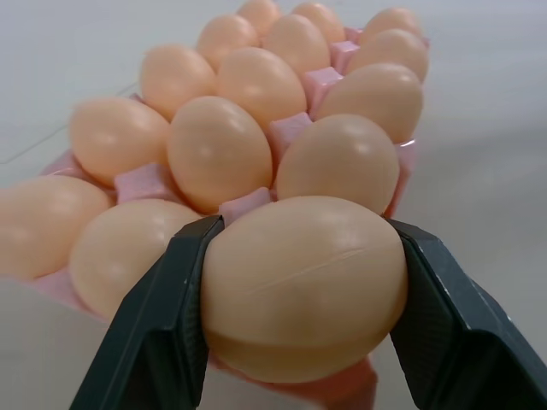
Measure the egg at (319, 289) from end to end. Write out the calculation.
Actual size: about 4.2 cm
Endpoints: (203, 289), (406, 289)
Size in pixels = 406 - 203 = 203 px
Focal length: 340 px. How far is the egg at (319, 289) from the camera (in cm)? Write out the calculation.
Depth = focal length * actual size / size in pixels = 340 * 4.2 / 203 = 7.0 cm
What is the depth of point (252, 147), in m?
0.109
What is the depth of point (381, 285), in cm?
6.7
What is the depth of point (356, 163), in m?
0.092
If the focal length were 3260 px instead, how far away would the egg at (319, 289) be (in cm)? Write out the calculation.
Depth = focal length * actual size / size in pixels = 3260 * 4.2 / 203 = 67.4 cm
